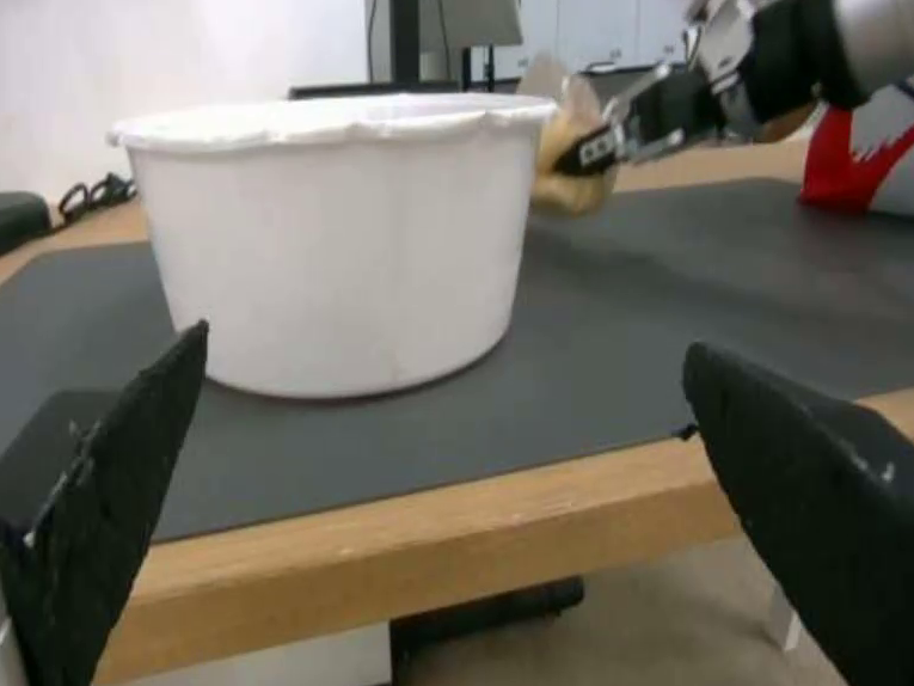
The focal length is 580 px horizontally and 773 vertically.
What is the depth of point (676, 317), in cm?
34.1
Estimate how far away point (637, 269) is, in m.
0.414
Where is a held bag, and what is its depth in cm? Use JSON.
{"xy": [574, 194], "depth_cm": 43.5}
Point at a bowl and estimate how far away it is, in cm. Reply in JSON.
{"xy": [333, 244], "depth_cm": 23.9}
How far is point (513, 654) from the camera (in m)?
1.160
